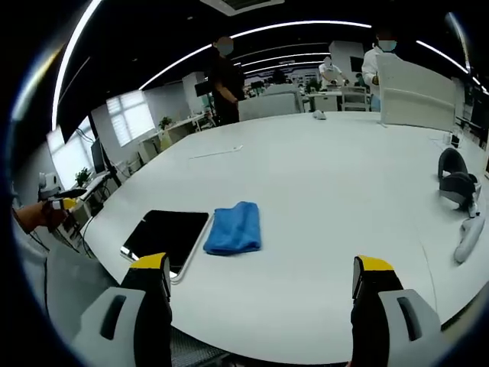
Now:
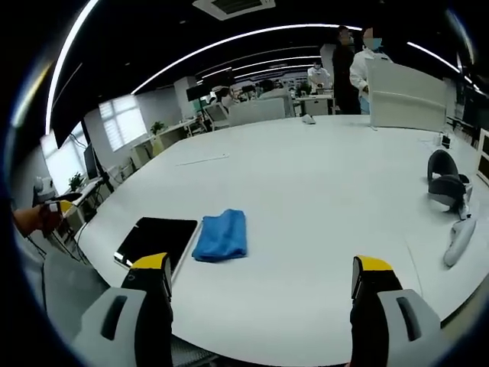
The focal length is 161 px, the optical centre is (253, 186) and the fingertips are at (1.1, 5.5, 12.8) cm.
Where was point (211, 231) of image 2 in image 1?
[223, 223]
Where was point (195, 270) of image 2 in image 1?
[206, 263]
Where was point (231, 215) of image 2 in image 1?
[244, 208]
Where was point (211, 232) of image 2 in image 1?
[223, 225]
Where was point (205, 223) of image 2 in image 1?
[217, 216]
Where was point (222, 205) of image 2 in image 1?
[234, 197]
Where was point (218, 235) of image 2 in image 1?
[232, 227]
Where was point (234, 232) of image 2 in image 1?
[247, 224]
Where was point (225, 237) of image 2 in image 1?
[238, 230]
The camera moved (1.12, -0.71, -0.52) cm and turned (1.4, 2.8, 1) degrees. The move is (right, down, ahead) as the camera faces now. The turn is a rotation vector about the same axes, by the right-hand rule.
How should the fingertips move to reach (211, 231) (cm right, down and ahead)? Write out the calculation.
In image 1: (223, 223)
Lens distortion: small
Corrected for the turn = (223, 223) rotated by (-1.4, -2.8, -1) degrees = (215, 228)
Parallax in x = 215 - 211 = 4 px, too small to triangulate
Estimated depth: about 28.6 cm
Right of the camera: about -8.0 cm
Down from the camera: about 8.4 cm
Offset = (right, down, depth) - fingertips = (-8.0, 8.4, 28.6) - (1.1, 5.5, 12.8) = (-9.1, 2.9, 15.8) cm
Between the fingers? no
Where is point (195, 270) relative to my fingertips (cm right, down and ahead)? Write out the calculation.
In image 1: (206, 263)
Lens distortion: too large to triangulate
Estimated depth: about 22.9 cm
Right of the camera: about -9.6 cm
Down from the camera: about 14.0 cm
Offset = (right, down, depth) - fingertips = (-9.6, 14.0, 22.9) - (1.1, 5.5, 12.8) = (-10.7, 8.5, 10.1) cm
Between the fingers? no
